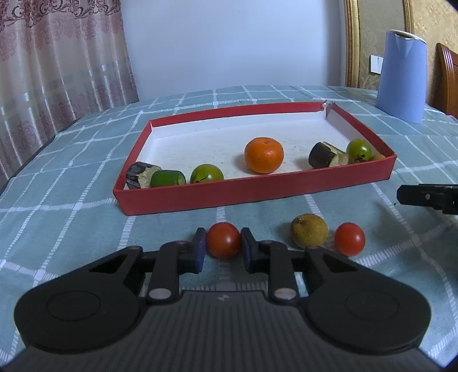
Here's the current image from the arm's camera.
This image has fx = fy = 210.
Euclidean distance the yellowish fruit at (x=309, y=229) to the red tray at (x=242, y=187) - 7 cm.
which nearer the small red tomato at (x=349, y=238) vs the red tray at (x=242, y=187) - The small red tomato.
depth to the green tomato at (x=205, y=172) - 20 cm.
